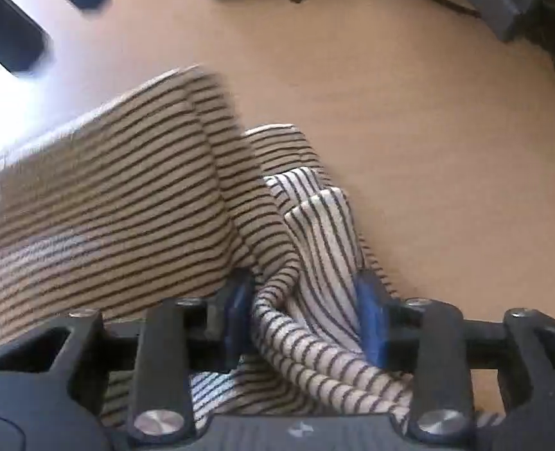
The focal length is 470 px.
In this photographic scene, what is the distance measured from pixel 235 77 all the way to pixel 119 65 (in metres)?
0.069

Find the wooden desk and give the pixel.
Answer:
(457, 143)

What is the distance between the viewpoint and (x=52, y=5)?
0.968 feet

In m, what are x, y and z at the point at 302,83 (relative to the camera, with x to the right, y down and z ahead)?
(0.013, -0.078, 0.265)

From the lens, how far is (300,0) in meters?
0.305

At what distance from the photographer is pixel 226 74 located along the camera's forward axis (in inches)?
10.42

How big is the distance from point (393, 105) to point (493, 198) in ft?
0.247

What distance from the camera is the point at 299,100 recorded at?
0.845 ft

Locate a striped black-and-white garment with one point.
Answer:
[103,207]

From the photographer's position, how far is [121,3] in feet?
0.974

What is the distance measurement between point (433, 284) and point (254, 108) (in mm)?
126

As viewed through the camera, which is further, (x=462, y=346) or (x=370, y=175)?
(x=370, y=175)

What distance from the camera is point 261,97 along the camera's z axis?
0.257 meters

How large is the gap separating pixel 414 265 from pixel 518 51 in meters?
0.197

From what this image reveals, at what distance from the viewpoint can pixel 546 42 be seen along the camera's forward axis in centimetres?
30.4

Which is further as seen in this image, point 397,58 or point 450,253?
point 397,58

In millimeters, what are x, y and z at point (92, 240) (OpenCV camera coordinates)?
(-51, 5, 131)

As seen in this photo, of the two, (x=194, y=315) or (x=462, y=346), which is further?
(x=194, y=315)

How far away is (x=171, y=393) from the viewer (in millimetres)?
68
